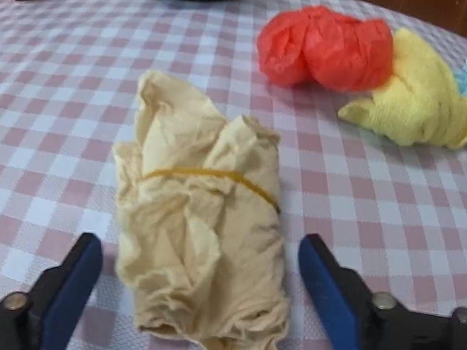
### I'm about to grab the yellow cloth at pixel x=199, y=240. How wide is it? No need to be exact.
Somewhere near 5 centimeters.

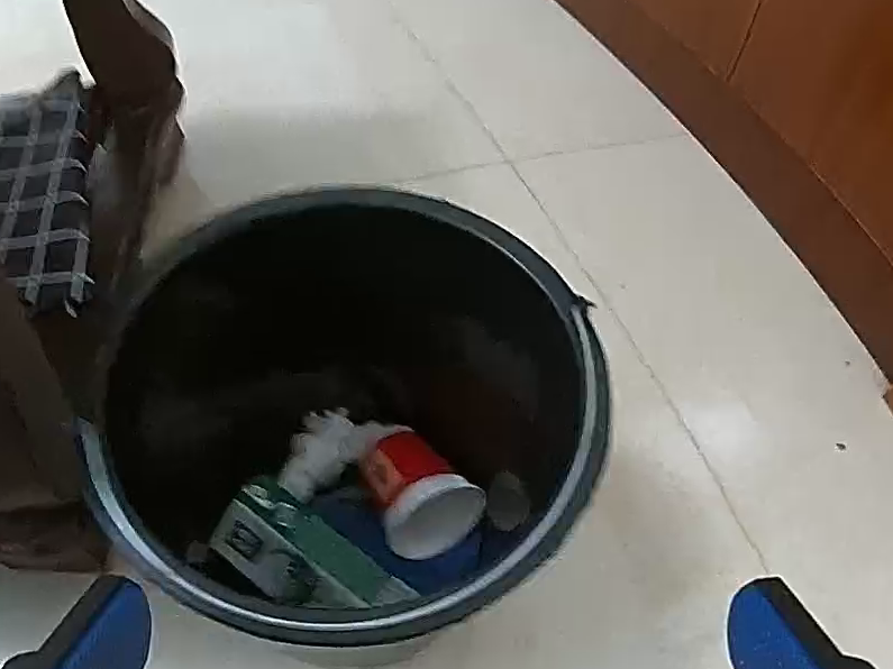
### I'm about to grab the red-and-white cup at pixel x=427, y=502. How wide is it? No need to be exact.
Somewhere near 6 centimeters.

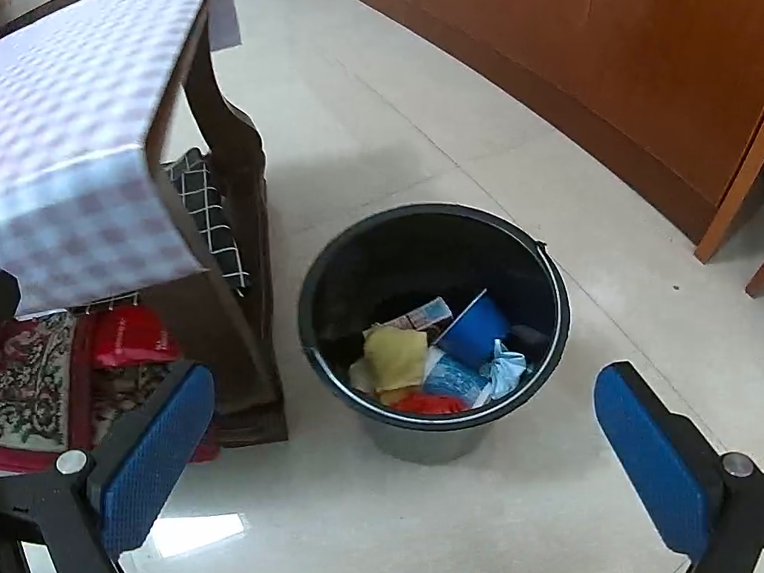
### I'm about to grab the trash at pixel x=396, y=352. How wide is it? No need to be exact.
Somewhere near 6 centimeters.

